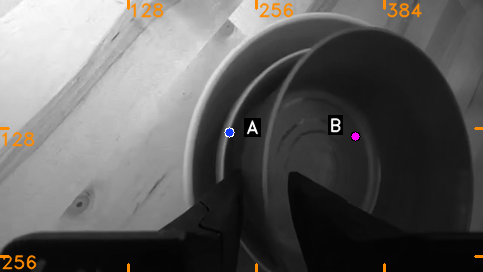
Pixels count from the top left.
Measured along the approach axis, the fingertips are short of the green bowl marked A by 1.5 cm.
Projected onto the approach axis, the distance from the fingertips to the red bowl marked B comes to 4.8 cm.
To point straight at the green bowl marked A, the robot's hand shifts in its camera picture up.
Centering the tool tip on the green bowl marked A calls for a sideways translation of 1.7 cm to the left.
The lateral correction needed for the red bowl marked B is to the right.
